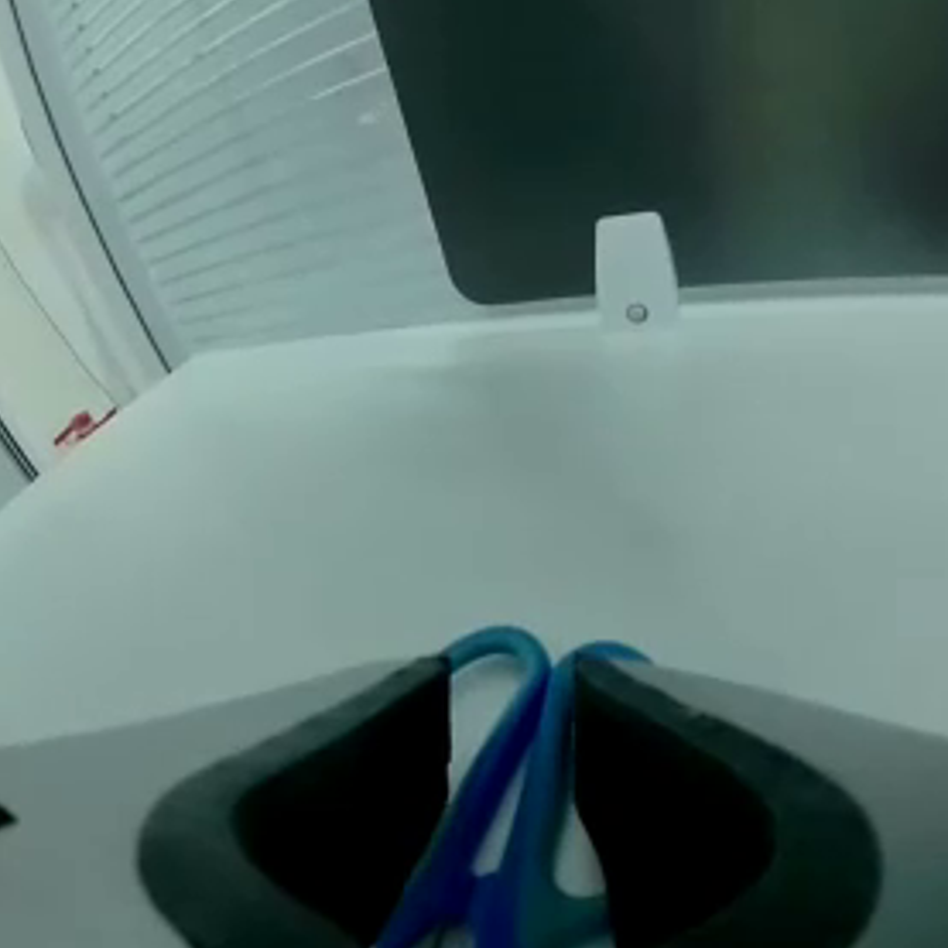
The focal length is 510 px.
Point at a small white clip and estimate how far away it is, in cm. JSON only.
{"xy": [631, 272], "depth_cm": 25.2}
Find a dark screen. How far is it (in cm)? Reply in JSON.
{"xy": [929, 25], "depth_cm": 14.9}
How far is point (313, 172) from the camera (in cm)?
31.9
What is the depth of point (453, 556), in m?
0.16
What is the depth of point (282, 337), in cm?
40.4
